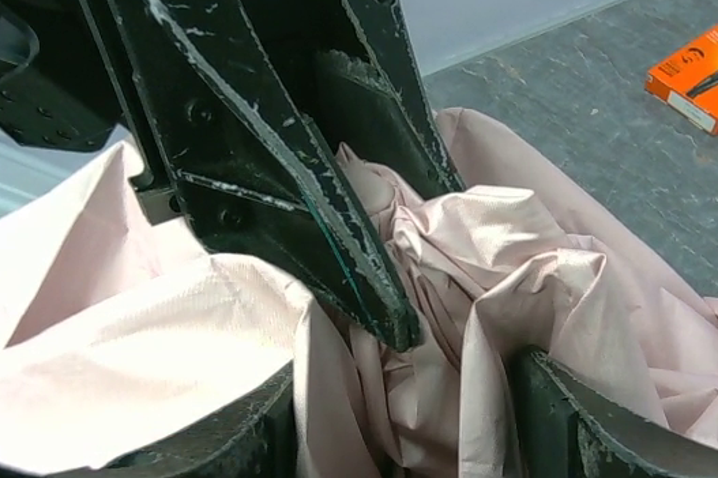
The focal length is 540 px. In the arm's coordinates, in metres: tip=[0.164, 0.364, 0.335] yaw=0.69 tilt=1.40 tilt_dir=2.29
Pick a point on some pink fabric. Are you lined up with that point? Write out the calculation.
Pink fabric: pixel (447, 308)
Going straight down, the gripper lands at: (421, 357)
Error right in the picture ≈ 0.011 m
Error up in the picture ≈ -0.003 m
Picture right, in the arm's axes = (cos(yaw), sin(yaw)) = (cos(0.69), sin(0.69)) = (0.771, 0.637)
Picture up, in the arm's axes = (-sin(yaw), cos(yaw)) = (-0.637, 0.771)
Move = error right × picture right + error up × picture up = 0.011 × (0.771, 0.637) + (-0.003) × (-0.637, 0.771) = (0.010, 0.005) m
Goal = tip + move = (0.164, 0.364) + (0.010, 0.005) = (0.174, 0.369) m
Distance to move = √(0.010² + 0.005²) = 0.011 m
Lined up (within 0.02 m)? 0.011 < 0.02, so yes
